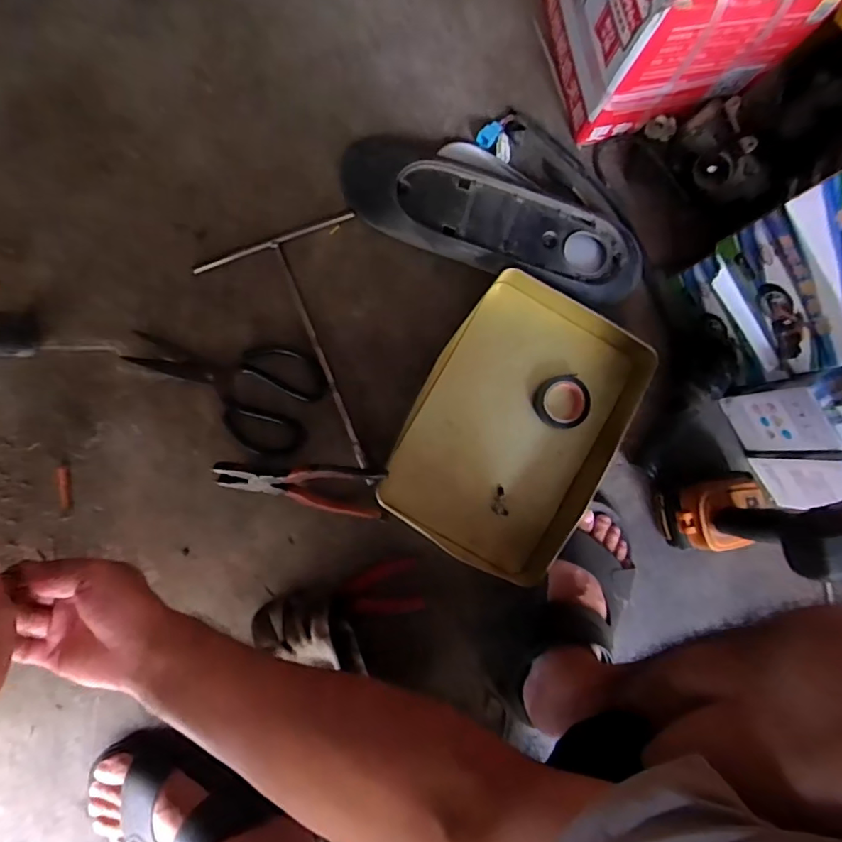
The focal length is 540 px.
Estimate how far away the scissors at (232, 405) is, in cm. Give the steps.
Opposite edges: (121, 354), (303, 446)
Physical size parallel to the image plane: about 23.0 cm
Apparent size = sqrt((303 - 121)^2 + (446 - 354)^2) = 204 px
Distance = focal length * physical size / apparent size = 540 * 23.0 / 204 = 60.9 cm
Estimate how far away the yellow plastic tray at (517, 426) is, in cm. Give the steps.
Opposite edges: (581, 304), (446, 553)
Physical size parallel to the image plane: about 32.4 cm
Apparent size = sqrt((581 - 446)^2 + (553 - 304)^2) = 283 px
Distance = focal length * physical size / apparent size = 540 * 32.4 / 283 = 61.8 cm
